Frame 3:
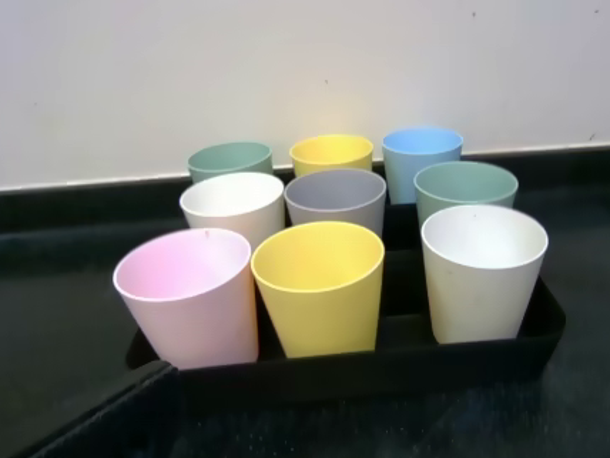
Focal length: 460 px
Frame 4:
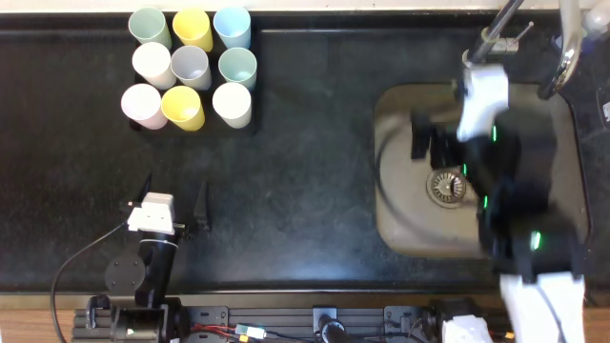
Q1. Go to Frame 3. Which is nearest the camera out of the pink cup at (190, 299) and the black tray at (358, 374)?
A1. the pink cup

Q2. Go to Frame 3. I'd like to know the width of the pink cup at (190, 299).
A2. about 6.4 cm

